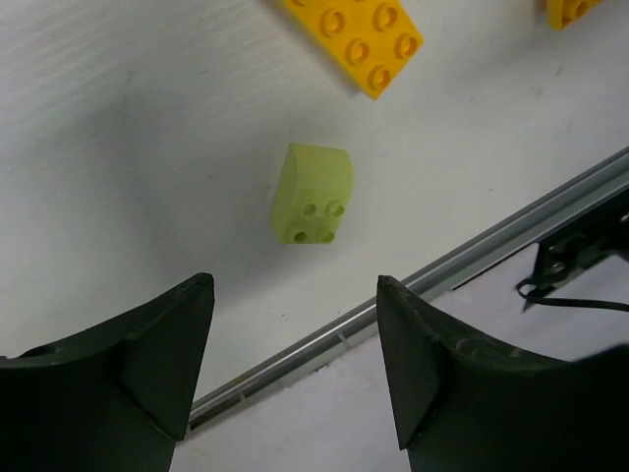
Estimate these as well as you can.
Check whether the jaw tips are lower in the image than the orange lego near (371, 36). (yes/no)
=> yes
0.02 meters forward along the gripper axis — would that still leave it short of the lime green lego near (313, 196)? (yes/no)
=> yes
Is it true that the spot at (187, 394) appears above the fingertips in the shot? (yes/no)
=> no
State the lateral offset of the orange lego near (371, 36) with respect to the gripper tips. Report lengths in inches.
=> 1.2 inches right
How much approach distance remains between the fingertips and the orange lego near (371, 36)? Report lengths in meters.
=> 0.076 meters
